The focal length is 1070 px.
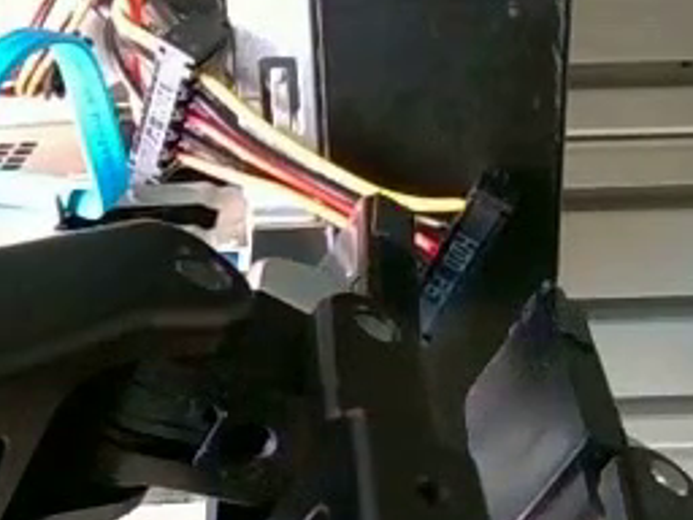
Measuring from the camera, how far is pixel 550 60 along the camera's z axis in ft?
0.507

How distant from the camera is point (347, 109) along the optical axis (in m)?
0.158

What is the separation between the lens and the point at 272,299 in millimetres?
127

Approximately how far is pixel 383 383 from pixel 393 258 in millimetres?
28

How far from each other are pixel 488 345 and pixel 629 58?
193mm

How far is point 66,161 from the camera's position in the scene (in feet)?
0.906

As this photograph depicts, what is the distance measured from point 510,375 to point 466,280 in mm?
15

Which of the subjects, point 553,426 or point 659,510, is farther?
point 553,426

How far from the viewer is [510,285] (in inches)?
6.53

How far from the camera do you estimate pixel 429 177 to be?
6.36 inches

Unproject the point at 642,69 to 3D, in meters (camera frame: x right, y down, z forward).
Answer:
(0.091, -0.058, 0.335)

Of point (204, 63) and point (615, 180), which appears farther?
point (615, 180)

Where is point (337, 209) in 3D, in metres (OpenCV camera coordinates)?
(-0.001, -0.007, 0.160)

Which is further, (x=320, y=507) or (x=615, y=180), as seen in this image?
(x=615, y=180)

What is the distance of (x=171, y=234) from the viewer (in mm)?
119

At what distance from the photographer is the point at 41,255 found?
0.341ft
